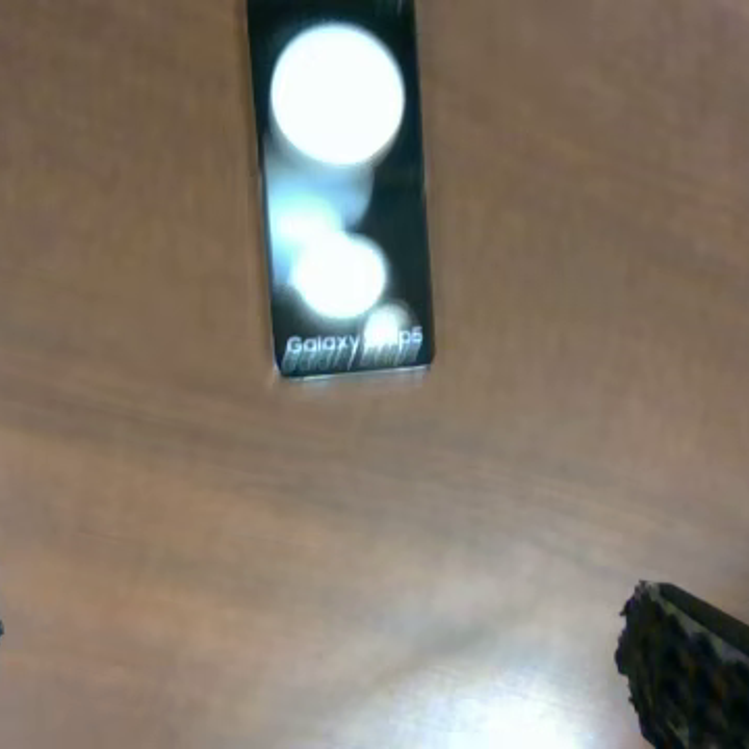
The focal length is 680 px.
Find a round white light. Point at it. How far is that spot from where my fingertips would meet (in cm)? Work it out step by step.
Where the fingertips would meet: pixel (317, 616), depth ≈ 9.5 cm
Round white light: pixel (338, 90), depth ≈ 29.1 cm
Forward = object depth - fingertip depth = 29.1 - 9.5 = 19.6 cm
Right of the fingertips ≈ 0.7 cm
Down from the fingertips ≈ -15.7 cm
Total distance = √(forward² + right² + down²) = √(19.6² + 0.7² + (-15.7)²) = 25.1 cm
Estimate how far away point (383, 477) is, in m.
0.306
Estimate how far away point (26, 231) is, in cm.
27.7
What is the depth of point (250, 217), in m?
0.290
